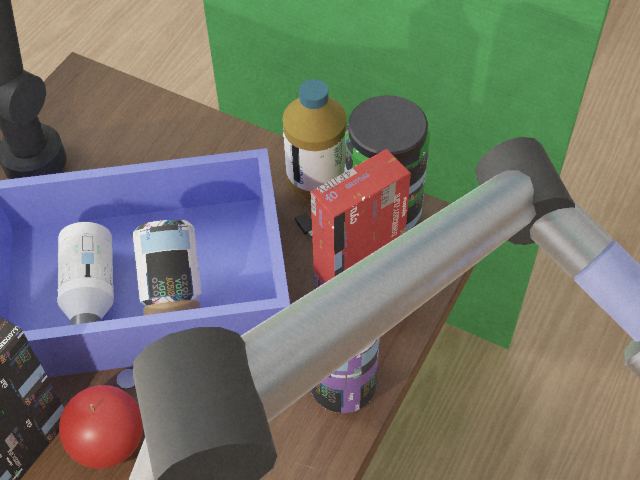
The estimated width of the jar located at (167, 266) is 6 cm.
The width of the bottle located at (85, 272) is 5 cm.
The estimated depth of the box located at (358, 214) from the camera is 90 cm.
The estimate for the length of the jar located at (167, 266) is 9 cm.
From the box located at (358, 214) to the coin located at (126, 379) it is 29 cm.
